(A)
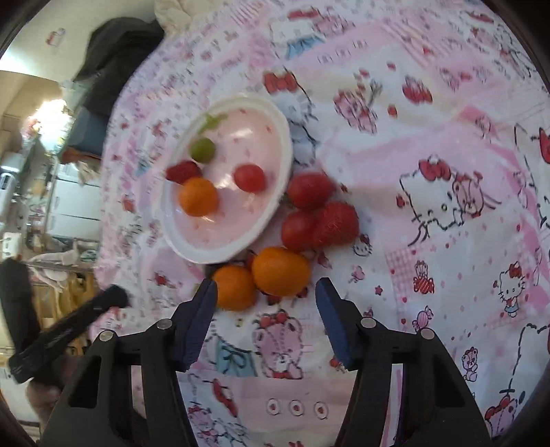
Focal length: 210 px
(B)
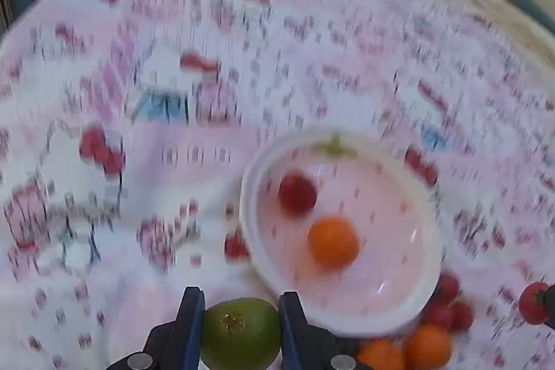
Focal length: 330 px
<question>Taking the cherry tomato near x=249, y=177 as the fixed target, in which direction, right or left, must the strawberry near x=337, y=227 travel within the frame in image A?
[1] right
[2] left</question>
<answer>2</answer>
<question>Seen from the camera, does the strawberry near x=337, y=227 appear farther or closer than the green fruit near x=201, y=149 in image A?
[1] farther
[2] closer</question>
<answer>2</answer>
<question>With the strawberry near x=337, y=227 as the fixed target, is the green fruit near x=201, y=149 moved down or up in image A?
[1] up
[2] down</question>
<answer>2</answer>
